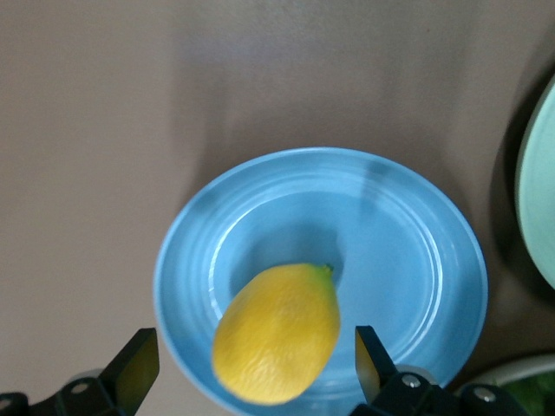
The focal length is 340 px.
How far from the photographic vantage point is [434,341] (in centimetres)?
21.4

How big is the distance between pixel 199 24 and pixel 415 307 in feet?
0.692

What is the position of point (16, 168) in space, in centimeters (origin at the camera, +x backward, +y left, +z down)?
(-21.1, 16.7, -2.6)

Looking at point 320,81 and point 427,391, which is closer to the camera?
point 427,391

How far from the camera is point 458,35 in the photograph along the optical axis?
17.4 centimetres

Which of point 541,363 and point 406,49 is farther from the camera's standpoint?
point 541,363

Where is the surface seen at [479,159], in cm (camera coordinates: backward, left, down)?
(-19.3, -11.6, -2.9)

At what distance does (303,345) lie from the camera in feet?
0.524

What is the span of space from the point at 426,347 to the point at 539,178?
121mm

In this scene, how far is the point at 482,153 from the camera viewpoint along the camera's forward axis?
19.2 centimetres

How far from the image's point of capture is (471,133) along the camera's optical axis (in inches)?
7.43

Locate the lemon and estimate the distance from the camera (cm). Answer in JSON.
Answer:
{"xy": [277, 334], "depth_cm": 15.9}

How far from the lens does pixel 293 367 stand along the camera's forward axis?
0.159 metres

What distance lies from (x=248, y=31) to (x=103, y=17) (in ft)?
0.260

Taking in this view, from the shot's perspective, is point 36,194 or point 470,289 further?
point 36,194

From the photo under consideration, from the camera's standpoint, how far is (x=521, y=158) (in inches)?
6.63

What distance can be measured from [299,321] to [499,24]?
0.598ft

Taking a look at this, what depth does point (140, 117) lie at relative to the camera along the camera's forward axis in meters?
0.197
